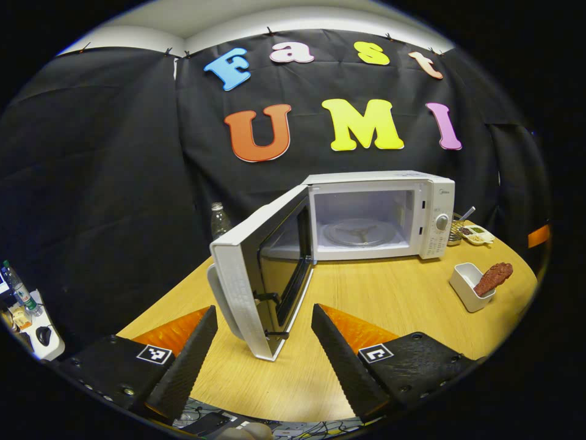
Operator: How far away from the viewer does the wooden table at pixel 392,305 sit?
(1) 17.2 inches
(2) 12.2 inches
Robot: 2
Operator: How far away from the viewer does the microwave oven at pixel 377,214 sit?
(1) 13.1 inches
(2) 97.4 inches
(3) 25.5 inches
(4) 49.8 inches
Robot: 3
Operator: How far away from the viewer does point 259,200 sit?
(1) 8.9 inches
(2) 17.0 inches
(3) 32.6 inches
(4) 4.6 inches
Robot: 3
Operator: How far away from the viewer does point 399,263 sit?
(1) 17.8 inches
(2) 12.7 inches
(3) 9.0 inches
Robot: 1
